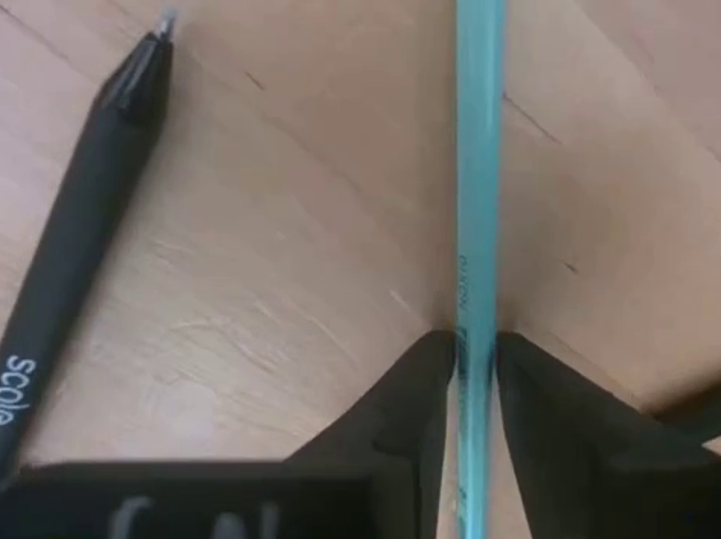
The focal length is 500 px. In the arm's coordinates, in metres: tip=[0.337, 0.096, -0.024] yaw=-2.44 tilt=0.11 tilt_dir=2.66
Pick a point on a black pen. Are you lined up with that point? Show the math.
Black pen: pixel (52, 329)
Spot straight below the gripper: (480, 358)
Error right in the image ≈ -0.081 m
Error up in the image ≈ 0.016 m
Image right, in the arm's axes = (cos(yaw), sin(yaw)) = (cos(-2.44), sin(-2.44)) = (-0.764, -0.645)
Image up, in the arm's axes = (-sin(yaw), cos(yaw)) = (0.645, -0.764)
Move = error right * image right + error up * image up = -0.081 * (-0.764, -0.645) + 0.016 * (0.645, -0.764) = (0.072, 0.040) m
Goal = tip + move = (0.337, 0.096) + (0.072, 0.040) = (0.409, 0.136) m
Length of the move = sqrt(0.072^2 + 0.040^2) = 0.082 m
Lined up (within 0.02 m)? 0.082 >= 0.02, so no
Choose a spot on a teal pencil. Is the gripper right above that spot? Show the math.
Teal pencil: pixel (477, 181)
Spot straight below the gripper: (480, 358)
Error right in the image ≈ -0.002 m
Error up in the image ≈ 0.041 m
Image right, in the arm's axes = (cos(yaw), sin(yaw)) = (cos(-2.44), sin(-2.44)) = (-0.764, -0.645)
Image up, in the arm's axes = (-sin(yaw), cos(yaw)) = (0.645, -0.764)
Move = error right * image right + error up * image up = -0.002 * (-0.764, -0.645) + 0.041 * (0.645, -0.764) = (0.028, -0.030) m
Goal = tip + move = (0.337, 0.096) + (0.028, -0.030) = (0.365, 0.066) m
Length of the move = sqrt(0.028^2 + (-0.030)^2) = 0.041 m
Lined up (within 0.02 m)? 0.041 >= 0.02, so no
